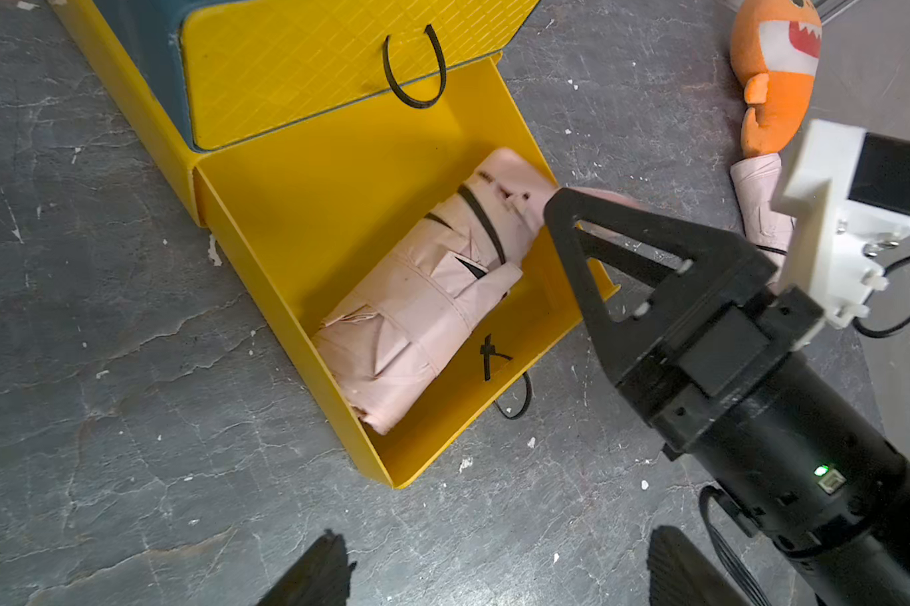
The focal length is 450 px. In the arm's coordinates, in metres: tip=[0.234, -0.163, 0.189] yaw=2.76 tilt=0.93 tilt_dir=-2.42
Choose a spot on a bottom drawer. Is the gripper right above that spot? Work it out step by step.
Bottom drawer: pixel (312, 197)
Going straight down, the gripper lands at: (330, 507)
Offset right in the picture ~ -0.031 m
Offset up in the picture ~ 0.163 m
Picture right, in the arm's axes = (cos(yaw), sin(yaw)) = (cos(2.76), sin(2.76)) = (-0.928, 0.372)
Picture up, in the arm's axes = (-sin(yaw), cos(yaw)) = (-0.372, -0.928)
Move = offset right * picture right + offset up * picture up = -0.031 * (-0.928, 0.372) + 0.163 * (-0.372, -0.928) = (-0.032, -0.163) m
Target = tip + move = (0.234, -0.163) + (-0.032, -0.163) = (0.202, -0.326) m
Distance to move = sqrt((-0.032)**2 + (-0.163)**2) = 0.166 m
Lined up (within 0.02 m)? 0.166 >= 0.02, so no
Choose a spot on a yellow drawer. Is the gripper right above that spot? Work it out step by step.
Yellow drawer: pixel (281, 58)
Going straight down, the gripper lands at: (330, 507)
Offset right in the picture ~ -0.057 m
Offset up in the picture ~ 0.144 m
Picture right, in the arm's axes = (cos(yaw), sin(yaw)) = (cos(2.76), sin(2.76)) = (-0.928, 0.372)
Picture up, in the arm's axes = (-sin(yaw), cos(yaw)) = (-0.372, -0.928)
Move = offset right * picture right + offset up * picture up = -0.057 * (-0.928, 0.372) + 0.144 * (-0.372, -0.928) = (-0.001, -0.155) m
Target = tip + move = (0.234, -0.163) + (-0.001, -0.155) = (0.233, -0.318) m
Distance to move = sqrt((-0.001)**2 + (-0.155)**2) = 0.155 m
Lined up (within 0.02 m)? 0.155 >= 0.02, so no
